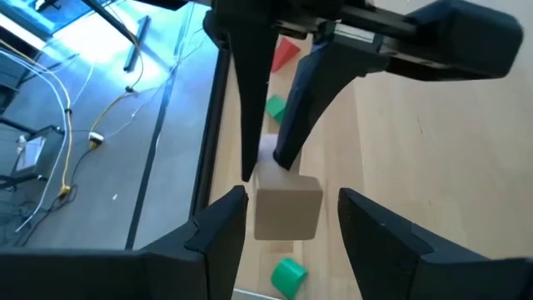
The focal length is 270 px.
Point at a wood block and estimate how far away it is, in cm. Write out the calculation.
Location: (287, 192)
Edges: (253, 187), (320, 187)
Size in pixels = 320 − 253 = 67 px
True size ≈ 3.1 cm
Depth = focal length × true size / size in pixels = 270 × 3.1 / 67 = 12.5 cm
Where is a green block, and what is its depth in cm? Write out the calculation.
Location: (289, 274)
Edges: (274, 268), (300, 285)
Size in pixels = √((300 − 274)² + (285 − 268)²) = 31 px
True size ≈ 3.5 cm
Depth = focal length × true size / size in pixels = 270 × 3.5 / 31 = 30.5 cm
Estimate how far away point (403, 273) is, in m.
0.06
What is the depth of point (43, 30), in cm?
388.3
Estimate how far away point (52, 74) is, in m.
3.74
